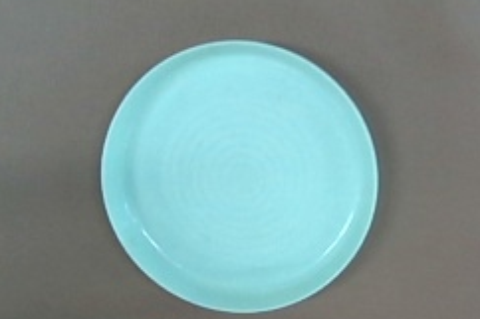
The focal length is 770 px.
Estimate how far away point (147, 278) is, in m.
0.546
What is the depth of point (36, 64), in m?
0.508
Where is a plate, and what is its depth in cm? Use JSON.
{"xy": [240, 173], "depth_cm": 52.7}
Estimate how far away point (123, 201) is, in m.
0.529
